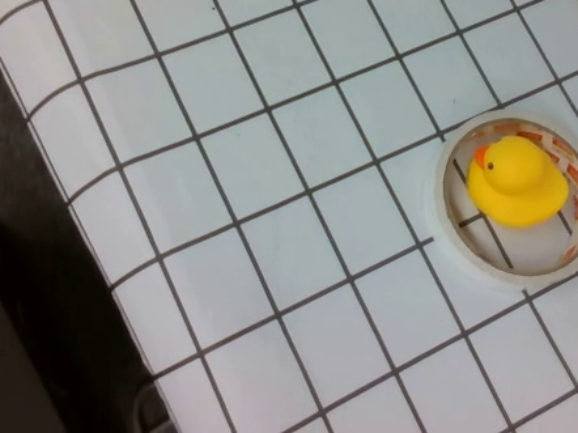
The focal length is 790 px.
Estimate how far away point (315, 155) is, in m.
0.409
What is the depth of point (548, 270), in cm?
40.4
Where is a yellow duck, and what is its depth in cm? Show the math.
Pixel: (518, 187)
Endpoints: (479, 148), (548, 217)
Span in the image = sqrt((548 - 479)**2 + (217 - 148)**2) = 98 px
Actual span ~ 4.9 cm
Distance = focal length * actual span / span in the image = 790 * 4.9 / 98 = 39.5 cm
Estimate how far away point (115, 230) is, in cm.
38.1
